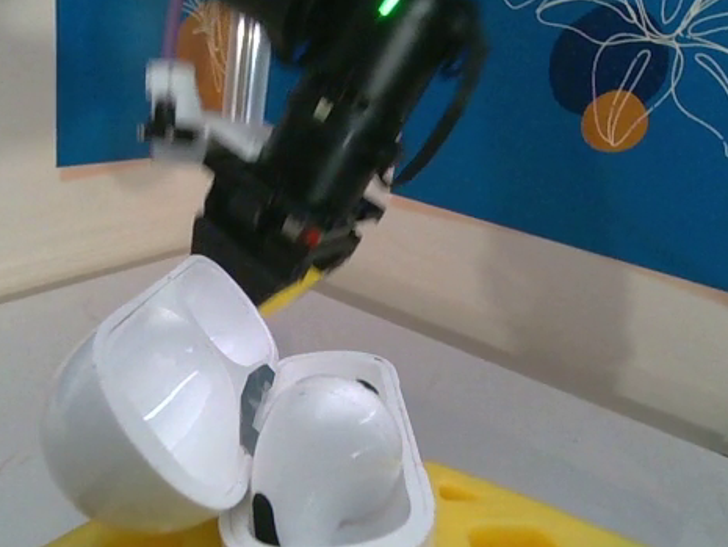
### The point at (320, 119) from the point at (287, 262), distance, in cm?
approx. 6.8 cm

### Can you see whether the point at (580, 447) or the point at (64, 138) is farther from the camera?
the point at (64, 138)

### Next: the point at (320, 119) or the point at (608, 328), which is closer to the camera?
the point at (320, 119)

